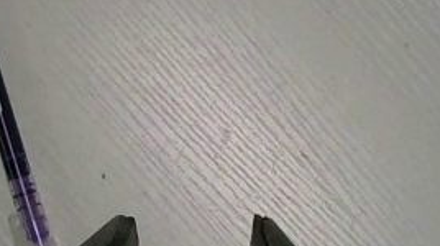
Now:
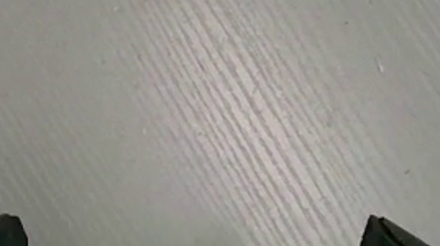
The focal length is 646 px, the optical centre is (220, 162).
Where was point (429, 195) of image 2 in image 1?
[430, 62]
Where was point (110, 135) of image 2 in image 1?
[130, 47]
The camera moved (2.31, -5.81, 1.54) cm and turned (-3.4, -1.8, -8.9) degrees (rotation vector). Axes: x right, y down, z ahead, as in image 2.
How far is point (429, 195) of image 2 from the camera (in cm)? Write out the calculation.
Same point in image 1: (430, 62)
Lens distortion: small
Without the rotation = (430, 62) rotated by (3.4, 1.8, 8.9) degrees = (471, 57)
Disparity in y = 57 - 195 = -138 px
Pixels from centre = 57 - 162 = -105 px
Depth = (focal length · move down - pixels from centre · move ahead) / disparity = (646 · (-5.81) - (-105) · 1.54) / (-138) = (-3753.26 - (-161.7)) / (-138) = -3591.56 / (-138) = 26.0 cm
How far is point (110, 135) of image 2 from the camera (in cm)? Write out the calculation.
Same point in image 1: (130, 47)
Lens distortion: small
Without the rotation = (130, 47) rotated by (3.4, 1.8, 8.9) degrees = (172, -4)
Disparity in y = -4 - 135 = -139 px
Pixels from centre = -4 - 162 = -166 px
Depth = (focal length · move down - pixels from centre · move ahead) / disparity = (646 · (-5.81) - (-166) · 1.54) / (-139) = (-3753.26 - (-255.64)) / (-139) = -3497.62 / (-139) = 25.2 cm
